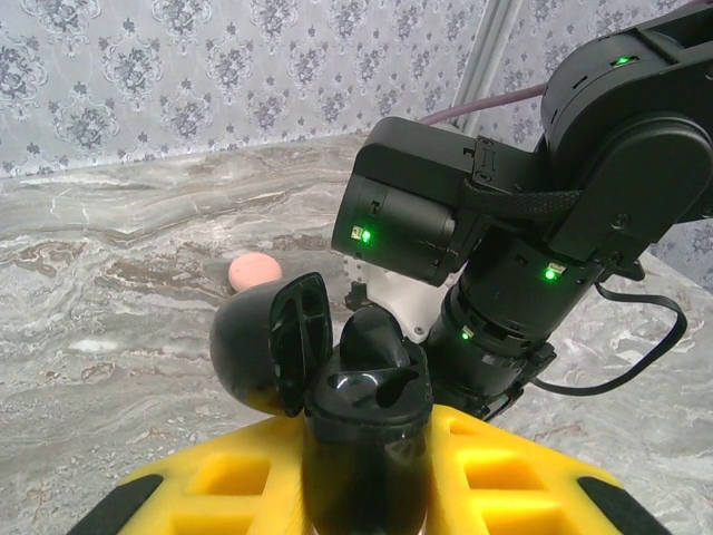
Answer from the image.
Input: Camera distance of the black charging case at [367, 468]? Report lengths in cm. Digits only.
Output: 6.1
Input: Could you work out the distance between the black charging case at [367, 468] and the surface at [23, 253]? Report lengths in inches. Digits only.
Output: 17.8
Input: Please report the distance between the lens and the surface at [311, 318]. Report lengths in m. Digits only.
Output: 0.090
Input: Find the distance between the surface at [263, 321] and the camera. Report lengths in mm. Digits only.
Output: 66
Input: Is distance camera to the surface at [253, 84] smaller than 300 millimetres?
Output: No
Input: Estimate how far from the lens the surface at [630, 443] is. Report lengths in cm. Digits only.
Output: 37.0
